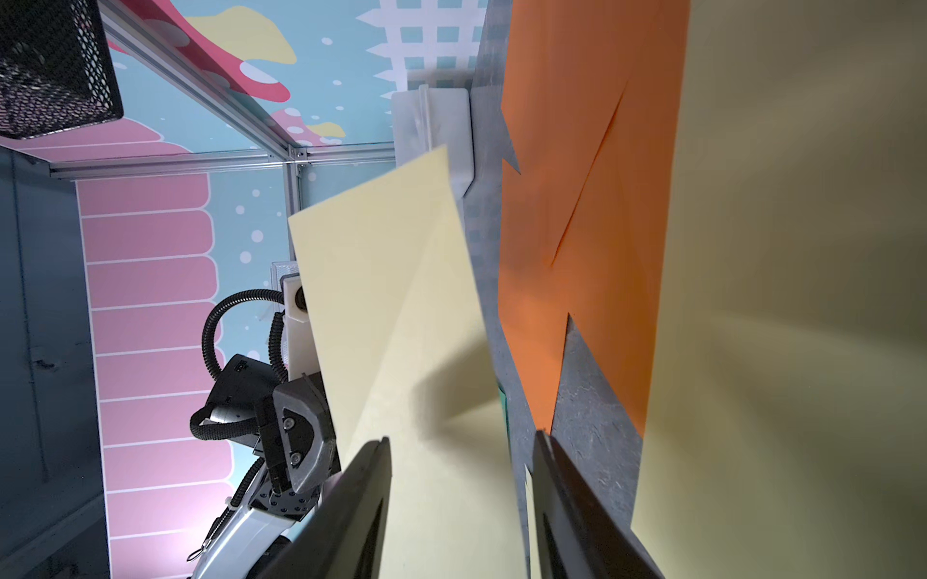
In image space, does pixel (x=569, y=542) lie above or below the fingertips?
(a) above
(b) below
b
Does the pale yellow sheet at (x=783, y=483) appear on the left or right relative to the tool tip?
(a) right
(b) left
a
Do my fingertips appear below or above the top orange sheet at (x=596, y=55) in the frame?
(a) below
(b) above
a
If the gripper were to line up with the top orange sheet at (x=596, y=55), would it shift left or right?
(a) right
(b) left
a
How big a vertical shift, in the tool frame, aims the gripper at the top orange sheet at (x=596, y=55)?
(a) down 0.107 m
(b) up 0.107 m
b
